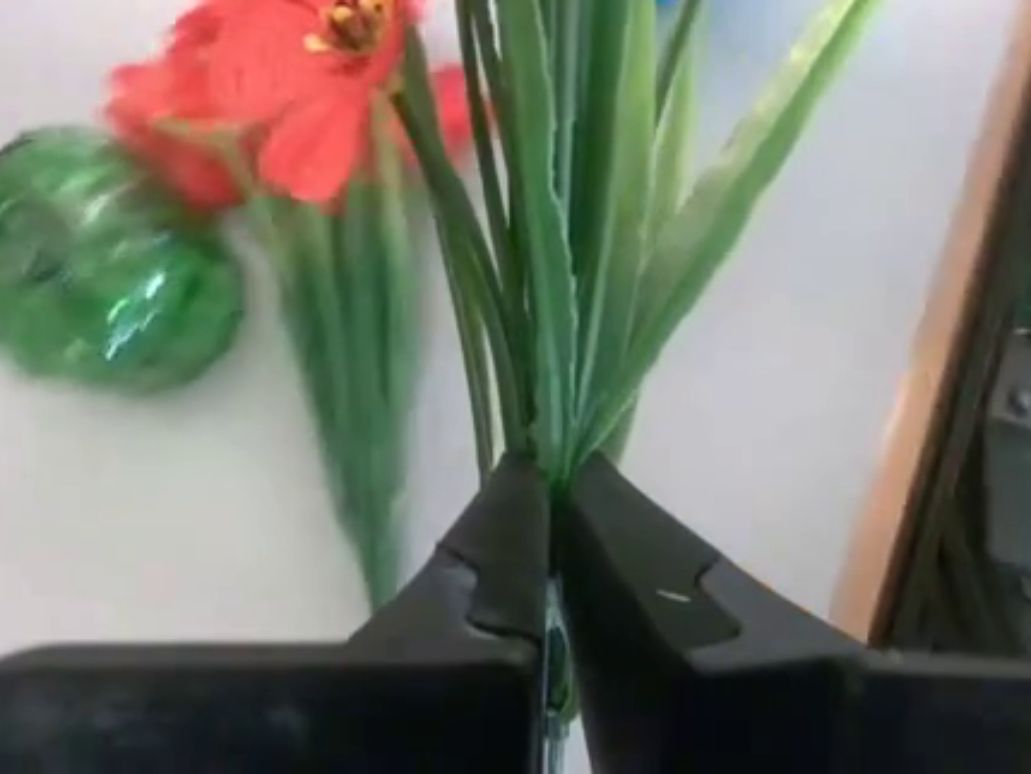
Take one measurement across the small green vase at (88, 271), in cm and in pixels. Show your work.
True size ≈ 5.7 cm
Edges: (15, 359), (160, 186)
Size in pixels = sqrt((160 - 15)^2 + (359 - 186)^2) = 226 px
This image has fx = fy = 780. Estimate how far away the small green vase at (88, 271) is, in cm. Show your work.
Distance = focal length * true size / size in pixels = 780 * 5.7 / 226 = 19.7 cm
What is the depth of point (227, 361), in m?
0.24
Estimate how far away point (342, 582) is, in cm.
23.2
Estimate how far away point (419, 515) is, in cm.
23.5
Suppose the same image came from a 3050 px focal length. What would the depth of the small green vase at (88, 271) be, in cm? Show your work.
Distance = focal length * true size / size in pixels = 3050 * 5.7 / 226 = 76.9 cm
